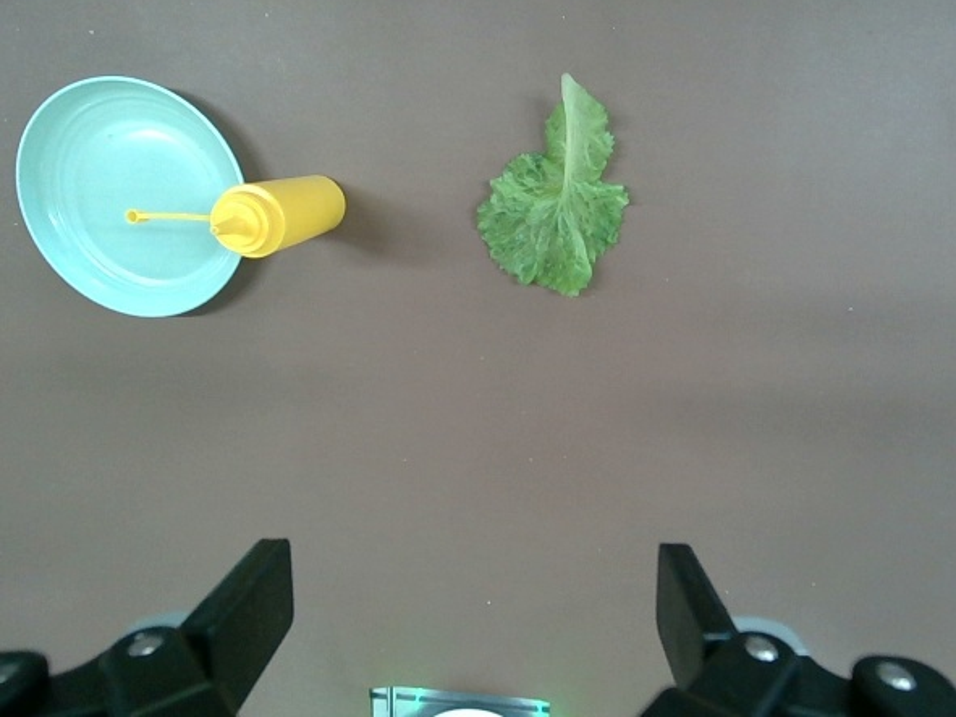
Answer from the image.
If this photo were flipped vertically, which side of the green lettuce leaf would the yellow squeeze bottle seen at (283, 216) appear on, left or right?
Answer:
left
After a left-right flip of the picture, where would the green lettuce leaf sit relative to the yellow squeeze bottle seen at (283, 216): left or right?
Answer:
left
